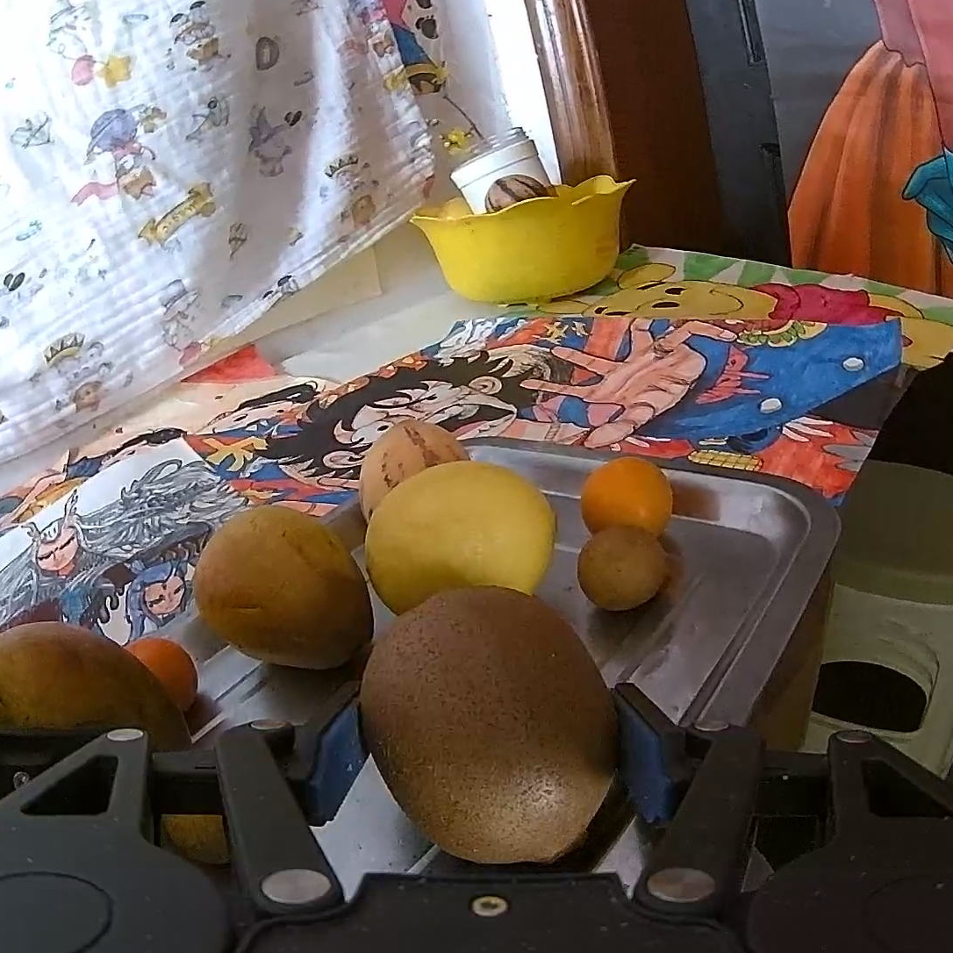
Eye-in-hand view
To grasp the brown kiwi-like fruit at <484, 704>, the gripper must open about 4.7 centimetres.
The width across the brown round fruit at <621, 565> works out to 2.9 centimetres.
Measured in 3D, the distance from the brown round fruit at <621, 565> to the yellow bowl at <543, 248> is 40.4 centimetres.
